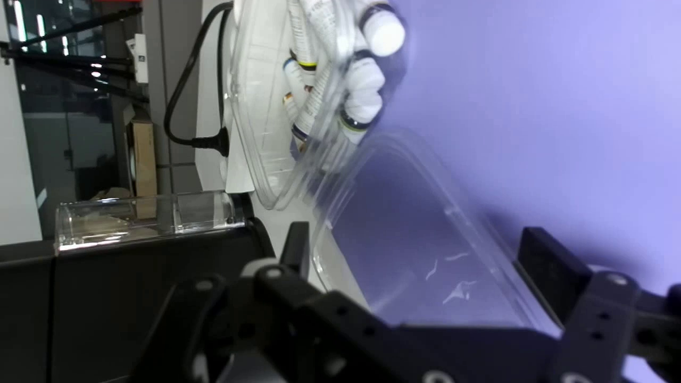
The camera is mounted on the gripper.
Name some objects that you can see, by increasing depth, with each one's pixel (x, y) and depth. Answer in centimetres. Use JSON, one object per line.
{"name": "white bottle", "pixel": [364, 72], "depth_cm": 22.8}
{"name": "white bottle", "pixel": [384, 33], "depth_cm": 23.1}
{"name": "white bottle", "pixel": [360, 107], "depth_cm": 25.0}
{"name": "clear plastic box", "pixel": [395, 233], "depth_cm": 26.9}
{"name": "white bottle", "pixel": [304, 123], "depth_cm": 27.8}
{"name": "white bottle", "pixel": [306, 55], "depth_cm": 29.5}
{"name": "white bottle", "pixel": [292, 71], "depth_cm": 33.3}
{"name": "clear plastic container", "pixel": [258, 86], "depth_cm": 44.0}
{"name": "clear plastic container", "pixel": [85, 224], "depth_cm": 50.0}
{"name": "cardboard box", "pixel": [142, 166], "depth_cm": 141.0}

